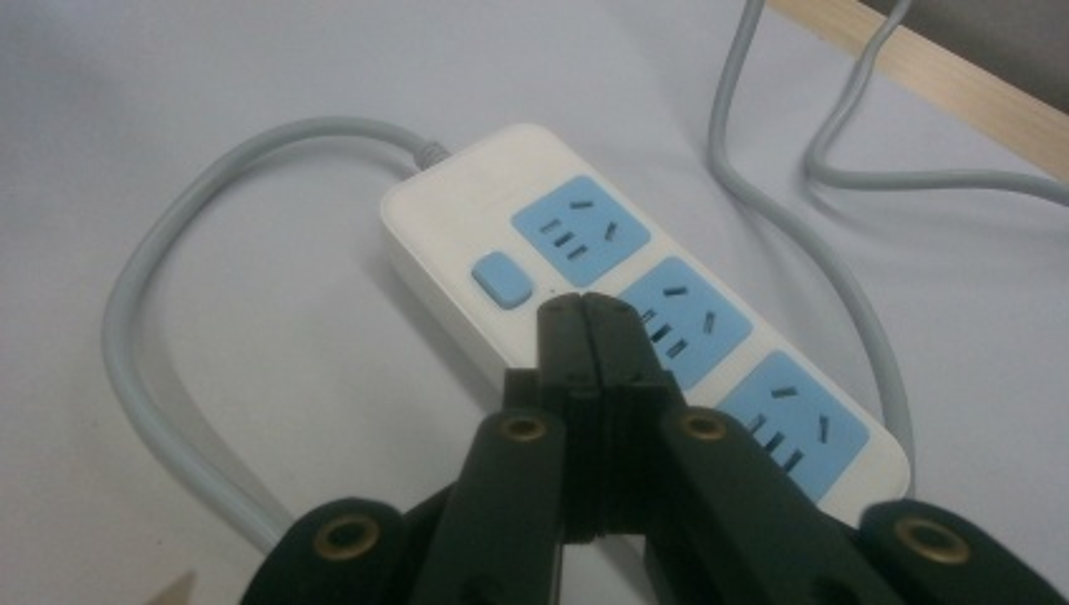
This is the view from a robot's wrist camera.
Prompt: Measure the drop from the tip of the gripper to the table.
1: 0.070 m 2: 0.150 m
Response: 1

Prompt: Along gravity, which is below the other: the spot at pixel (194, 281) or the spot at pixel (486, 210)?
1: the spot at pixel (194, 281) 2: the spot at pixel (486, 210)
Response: 1

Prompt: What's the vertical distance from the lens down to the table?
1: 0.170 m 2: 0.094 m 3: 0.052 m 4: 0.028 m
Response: 1

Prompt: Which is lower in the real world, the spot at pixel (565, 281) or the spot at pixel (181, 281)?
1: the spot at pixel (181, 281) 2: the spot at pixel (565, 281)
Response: 1

